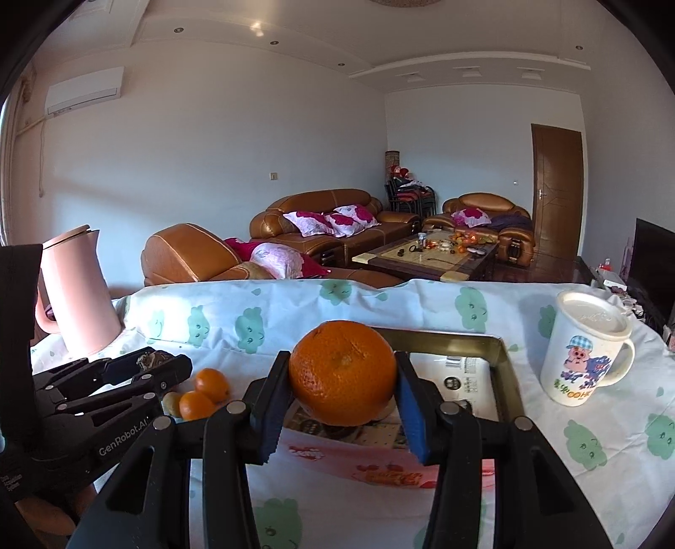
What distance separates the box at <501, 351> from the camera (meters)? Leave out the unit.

0.22

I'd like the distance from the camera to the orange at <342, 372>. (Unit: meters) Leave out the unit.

0.09

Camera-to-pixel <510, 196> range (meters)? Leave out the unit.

3.24

